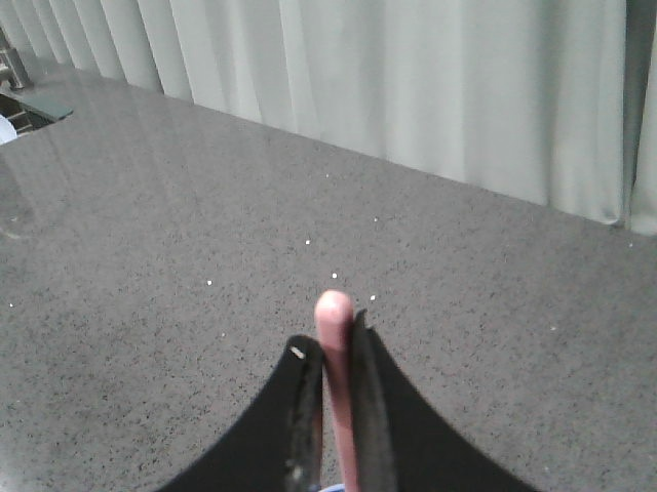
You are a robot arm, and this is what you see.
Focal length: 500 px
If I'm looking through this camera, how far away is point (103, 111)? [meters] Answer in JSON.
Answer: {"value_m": 1.07}
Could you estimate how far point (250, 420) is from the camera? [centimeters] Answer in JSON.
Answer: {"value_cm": 8}
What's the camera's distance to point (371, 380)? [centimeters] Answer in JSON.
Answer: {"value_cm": 9}
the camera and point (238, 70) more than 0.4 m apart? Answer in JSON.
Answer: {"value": true}
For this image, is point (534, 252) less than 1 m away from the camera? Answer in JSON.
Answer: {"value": true}
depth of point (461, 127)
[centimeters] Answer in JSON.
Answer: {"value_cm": 68}
